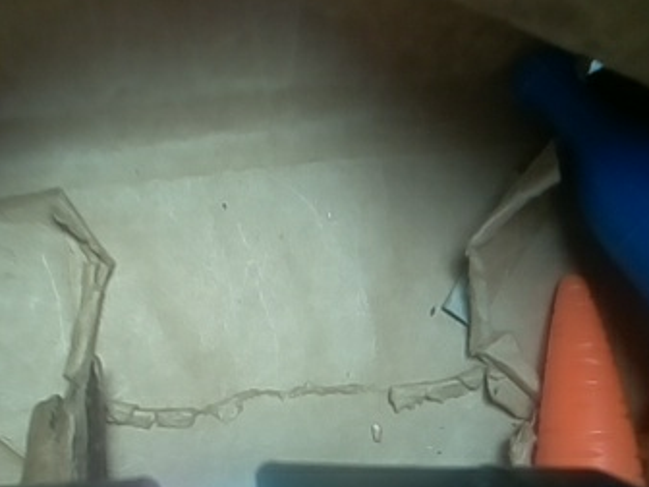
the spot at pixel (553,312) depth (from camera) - 7 inches
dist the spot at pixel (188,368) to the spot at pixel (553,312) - 4 inches
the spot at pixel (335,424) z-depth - 7 inches
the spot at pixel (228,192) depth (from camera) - 7 inches
